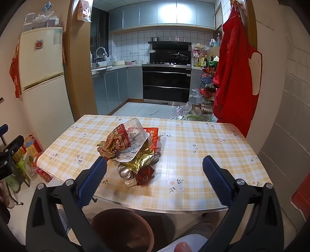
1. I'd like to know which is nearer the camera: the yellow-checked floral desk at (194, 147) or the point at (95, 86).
The yellow-checked floral desk at (194, 147)
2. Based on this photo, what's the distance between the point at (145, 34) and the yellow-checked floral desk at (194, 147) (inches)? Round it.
106 in
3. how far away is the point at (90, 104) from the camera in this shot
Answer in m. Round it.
1.24 m
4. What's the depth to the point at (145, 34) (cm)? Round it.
215 cm
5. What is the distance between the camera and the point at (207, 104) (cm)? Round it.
157 cm
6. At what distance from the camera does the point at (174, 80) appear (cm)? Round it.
204 cm
